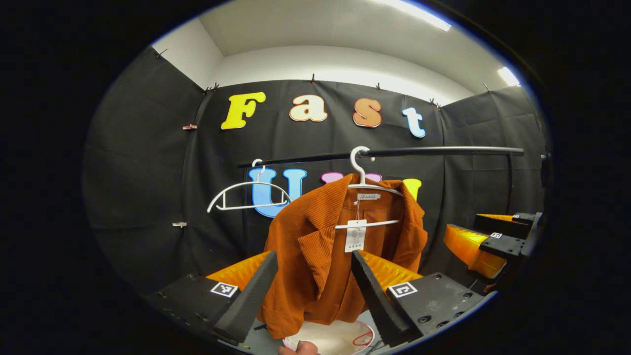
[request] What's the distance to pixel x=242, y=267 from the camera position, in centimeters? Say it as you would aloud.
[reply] Ten centimetres
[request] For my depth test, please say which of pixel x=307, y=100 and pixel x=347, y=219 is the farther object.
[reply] Pixel x=307, y=100
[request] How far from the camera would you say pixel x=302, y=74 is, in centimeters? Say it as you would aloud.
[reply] Ninety-four centimetres
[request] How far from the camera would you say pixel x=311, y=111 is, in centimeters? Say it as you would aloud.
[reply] Eighty-seven centimetres
